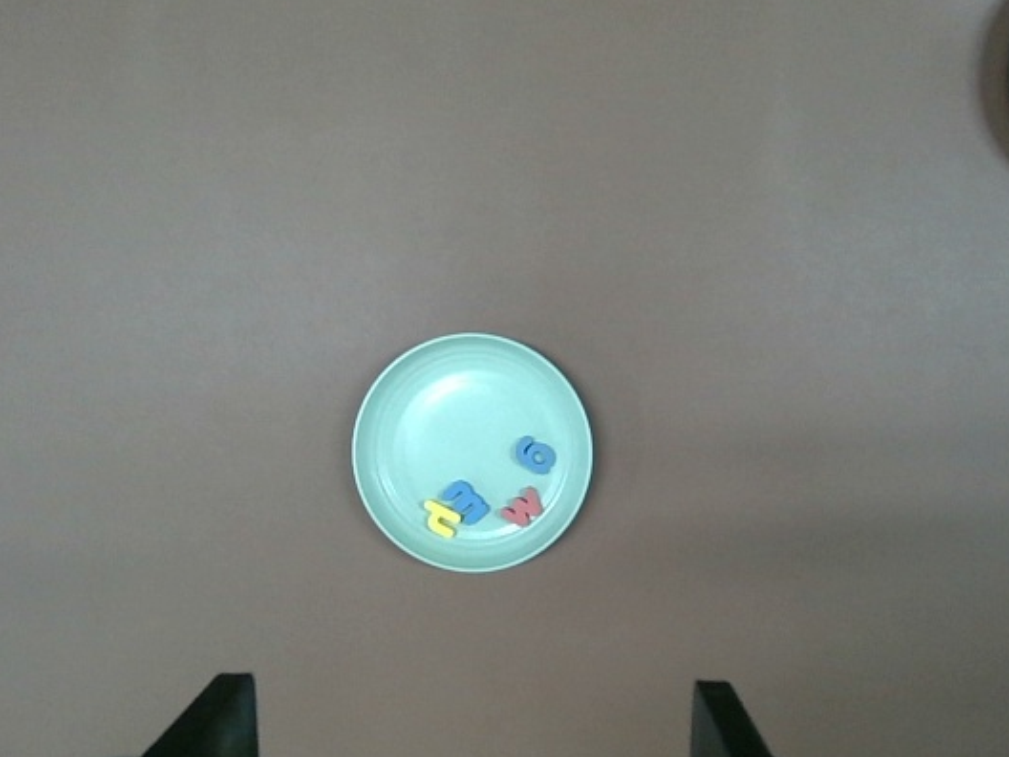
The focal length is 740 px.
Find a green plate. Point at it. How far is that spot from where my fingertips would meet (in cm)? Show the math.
Where the fingertips would meet: pixel (475, 716), depth ≈ 16.4 cm
Green plate: pixel (450, 413), depth ≈ 63.3 cm
Ahead = object depth − fingertip depth = 63.3 − 16.4 = 46.9 cm
Right of the fingertips ≈ -5.1 cm
Down from the fingertips ≈ -8.2 cm
Total distance = √(ahead² + right² + down²) = √(46.9² + (-5.1)² + (-8.2)²) = 47.9 cm
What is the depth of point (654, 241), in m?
0.62
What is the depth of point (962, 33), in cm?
60.1
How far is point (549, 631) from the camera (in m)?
0.66
